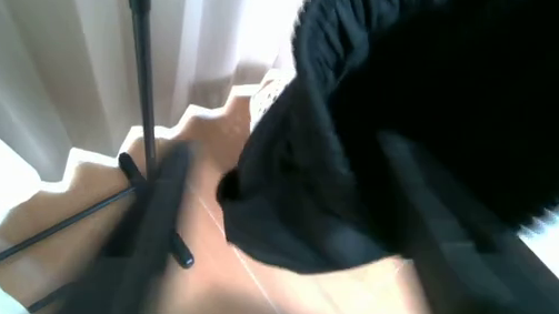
From the camera, how far is the surface at (360, 293)? Tell me briefly.
I'd estimate 43.9 in.

What distance separates the surface at (346, 300) from the camera? Tell me briefly.
Close to 43.0 in.

what is distance between the surface at (360, 293) and the surface at (346, 300)
Tell me briefly.
Around 2.1 in.

